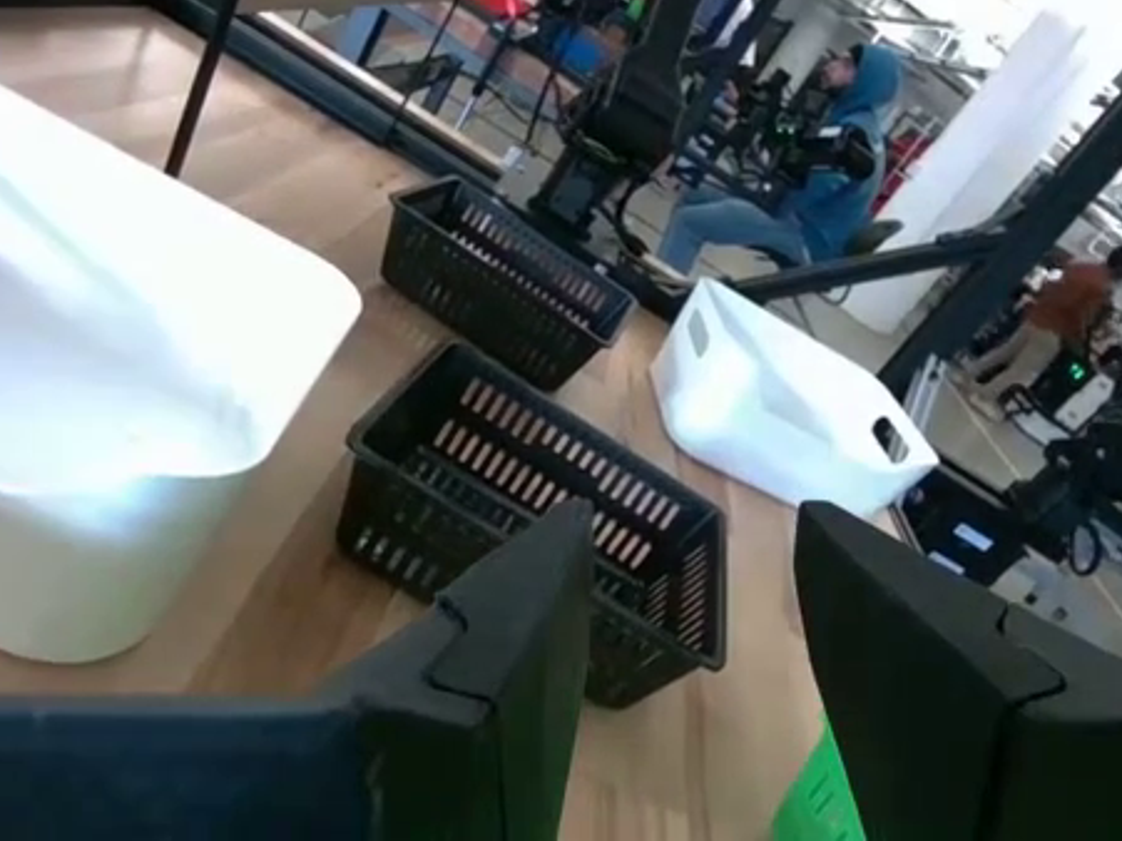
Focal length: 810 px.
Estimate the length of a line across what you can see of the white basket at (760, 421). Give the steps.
Physical size ≈ 21.0 cm
Edges: (664, 346), (908, 485)
Apparent size = √((908 − 664)² + (485 − 346)²) = 281 px
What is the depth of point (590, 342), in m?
0.490
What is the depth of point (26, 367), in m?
0.282
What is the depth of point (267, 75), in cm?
69.3
